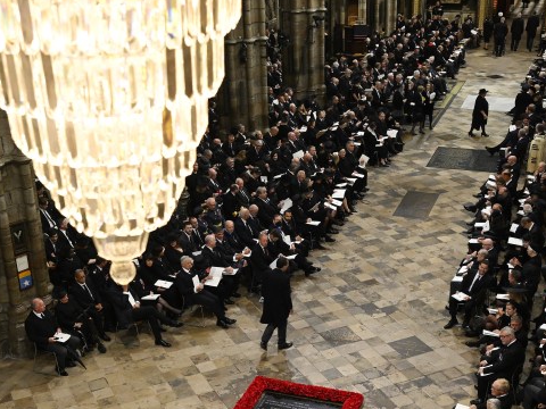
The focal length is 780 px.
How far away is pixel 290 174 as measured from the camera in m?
14.9

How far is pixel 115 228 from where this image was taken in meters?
4.35

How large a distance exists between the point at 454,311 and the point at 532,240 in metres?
2.09

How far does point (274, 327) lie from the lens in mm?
10943

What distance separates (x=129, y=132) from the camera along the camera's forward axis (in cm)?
396

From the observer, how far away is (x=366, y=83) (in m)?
21.5

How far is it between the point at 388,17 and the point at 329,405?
23.1m

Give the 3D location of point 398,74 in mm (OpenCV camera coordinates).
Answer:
(3627, -3761, 22060)

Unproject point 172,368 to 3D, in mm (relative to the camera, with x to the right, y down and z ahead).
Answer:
(-1351, 2238, 10845)

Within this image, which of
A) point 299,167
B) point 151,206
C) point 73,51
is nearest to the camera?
point 73,51

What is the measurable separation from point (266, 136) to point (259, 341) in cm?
701

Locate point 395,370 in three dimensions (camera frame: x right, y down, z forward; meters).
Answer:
(1.66, 2.26, 10.46)

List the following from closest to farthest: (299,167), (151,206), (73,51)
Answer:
(73,51) → (151,206) → (299,167)

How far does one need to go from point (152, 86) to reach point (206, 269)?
8265mm

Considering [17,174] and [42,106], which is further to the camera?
[17,174]

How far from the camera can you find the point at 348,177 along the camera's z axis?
1601 cm

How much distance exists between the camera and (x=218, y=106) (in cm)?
1837

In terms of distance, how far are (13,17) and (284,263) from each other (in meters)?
7.30

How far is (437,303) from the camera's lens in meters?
12.1

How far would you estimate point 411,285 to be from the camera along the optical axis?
12.7 metres

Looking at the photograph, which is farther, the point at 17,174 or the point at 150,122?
the point at 17,174

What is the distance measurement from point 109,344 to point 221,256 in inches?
84.2
